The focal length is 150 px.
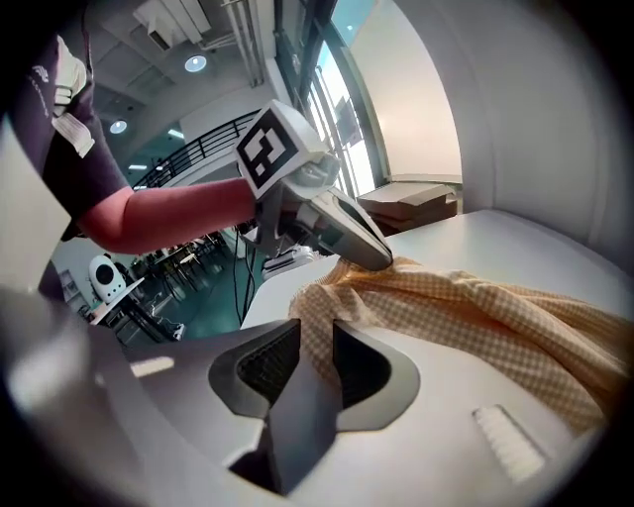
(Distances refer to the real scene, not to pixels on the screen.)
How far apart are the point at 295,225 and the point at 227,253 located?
3.990m

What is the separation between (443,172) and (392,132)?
50.6 centimetres

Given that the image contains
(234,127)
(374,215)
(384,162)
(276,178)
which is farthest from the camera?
(234,127)

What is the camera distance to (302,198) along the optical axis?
0.390ft

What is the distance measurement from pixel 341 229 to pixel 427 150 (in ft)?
3.289

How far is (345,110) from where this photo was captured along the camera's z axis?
120.3cm

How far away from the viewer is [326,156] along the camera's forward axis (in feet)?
0.458

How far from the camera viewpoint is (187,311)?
1801 mm

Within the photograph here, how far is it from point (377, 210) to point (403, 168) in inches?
32.45

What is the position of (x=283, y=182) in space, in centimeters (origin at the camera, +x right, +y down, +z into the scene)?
(-2.7, -5.3, 11.4)

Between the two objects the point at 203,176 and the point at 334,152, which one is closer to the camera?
the point at 334,152

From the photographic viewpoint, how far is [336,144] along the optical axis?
5.760ft

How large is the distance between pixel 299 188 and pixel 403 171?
1.197 metres

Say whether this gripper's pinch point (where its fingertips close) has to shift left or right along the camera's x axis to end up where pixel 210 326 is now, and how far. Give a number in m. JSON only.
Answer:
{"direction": "left", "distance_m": 1.257}

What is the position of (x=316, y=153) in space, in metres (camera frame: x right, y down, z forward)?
(-0.001, -0.077, 0.110)

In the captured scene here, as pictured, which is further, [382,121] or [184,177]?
[184,177]

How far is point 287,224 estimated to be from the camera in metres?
0.148

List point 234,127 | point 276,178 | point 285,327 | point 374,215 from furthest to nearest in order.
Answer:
point 234,127 > point 374,215 > point 276,178 > point 285,327

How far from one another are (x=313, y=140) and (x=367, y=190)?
5.370 ft

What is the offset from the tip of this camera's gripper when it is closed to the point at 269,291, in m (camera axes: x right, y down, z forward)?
(-0.078, 0.025, 0.150)

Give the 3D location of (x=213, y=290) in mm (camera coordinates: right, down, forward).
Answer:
(-1712, 704, 2131)

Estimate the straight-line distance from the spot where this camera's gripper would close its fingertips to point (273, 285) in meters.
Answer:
0.180

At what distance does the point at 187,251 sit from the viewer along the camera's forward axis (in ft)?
9.032

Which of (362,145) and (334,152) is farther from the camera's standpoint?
(334,152)

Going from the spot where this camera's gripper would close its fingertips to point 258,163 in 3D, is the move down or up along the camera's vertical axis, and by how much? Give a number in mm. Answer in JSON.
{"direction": "up", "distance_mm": 126}

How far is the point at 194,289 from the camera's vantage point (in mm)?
2306

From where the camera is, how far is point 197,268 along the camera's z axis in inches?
119.61
